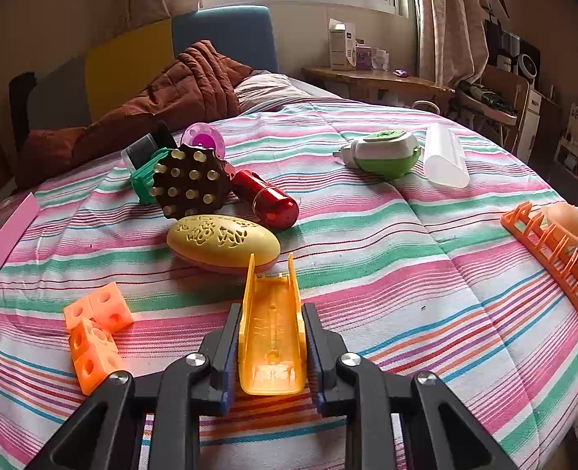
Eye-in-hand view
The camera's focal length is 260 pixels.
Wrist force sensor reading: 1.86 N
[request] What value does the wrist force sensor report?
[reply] 1.86 N
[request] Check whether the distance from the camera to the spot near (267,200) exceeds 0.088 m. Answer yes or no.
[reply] yes
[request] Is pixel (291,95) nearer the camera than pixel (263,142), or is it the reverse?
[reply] pixel (263,142)
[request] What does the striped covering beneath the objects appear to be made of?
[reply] It appears to be made of woven fabric.
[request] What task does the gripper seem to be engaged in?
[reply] It seems to be grasping or handling an orange object on a bed.
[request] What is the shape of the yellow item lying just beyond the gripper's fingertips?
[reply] It has a rounded, oval shape.
